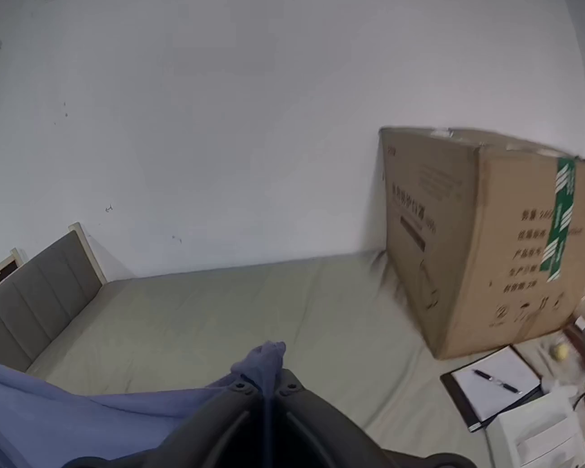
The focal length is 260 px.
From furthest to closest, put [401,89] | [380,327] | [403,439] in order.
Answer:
[401,89]
[380,327]
[403,439]

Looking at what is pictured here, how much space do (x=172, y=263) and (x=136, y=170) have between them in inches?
19.24

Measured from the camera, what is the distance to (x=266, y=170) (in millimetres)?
985

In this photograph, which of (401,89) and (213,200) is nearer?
(401,89)

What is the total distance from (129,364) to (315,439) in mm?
843

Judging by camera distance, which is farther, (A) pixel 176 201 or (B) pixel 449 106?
(A) pixel 176 201

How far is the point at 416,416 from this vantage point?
41.4 cm

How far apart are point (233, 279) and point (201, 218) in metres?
0.30

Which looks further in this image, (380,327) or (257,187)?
(257,187)

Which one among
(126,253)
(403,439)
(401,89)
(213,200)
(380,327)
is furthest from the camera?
(126,253)

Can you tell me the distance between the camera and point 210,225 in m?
1.09

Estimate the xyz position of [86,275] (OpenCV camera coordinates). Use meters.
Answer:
(-1.108, 0.196, 1.075)

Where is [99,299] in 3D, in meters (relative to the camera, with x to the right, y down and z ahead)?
(-0.988, 0.314, 1.034)

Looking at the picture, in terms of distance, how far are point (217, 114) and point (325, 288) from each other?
0.77 metres

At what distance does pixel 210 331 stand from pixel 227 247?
1.486ft

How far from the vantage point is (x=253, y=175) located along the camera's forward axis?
0.99m

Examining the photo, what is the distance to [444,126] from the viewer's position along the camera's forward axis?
85.8cm

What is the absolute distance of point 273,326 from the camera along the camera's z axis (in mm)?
743

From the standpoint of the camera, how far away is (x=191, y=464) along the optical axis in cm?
4.2

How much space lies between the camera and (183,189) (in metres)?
1.03

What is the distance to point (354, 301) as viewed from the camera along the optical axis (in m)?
0.80

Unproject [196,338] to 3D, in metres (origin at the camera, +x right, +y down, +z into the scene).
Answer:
(-0.302, 0.329, 0.725)

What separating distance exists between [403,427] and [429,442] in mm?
68
